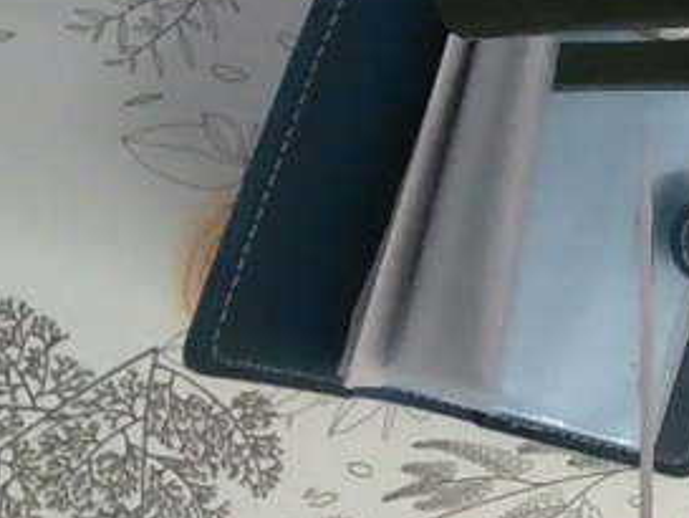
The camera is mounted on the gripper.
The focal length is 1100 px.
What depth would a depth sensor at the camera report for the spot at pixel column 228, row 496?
25.6 centimeters
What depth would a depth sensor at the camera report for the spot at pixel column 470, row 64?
18.2 centimeters
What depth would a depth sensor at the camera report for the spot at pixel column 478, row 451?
26.3 centimeters
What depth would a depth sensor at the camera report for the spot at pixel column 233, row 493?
25.6 centimeters
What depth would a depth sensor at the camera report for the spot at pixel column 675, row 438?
25.0 centimeters
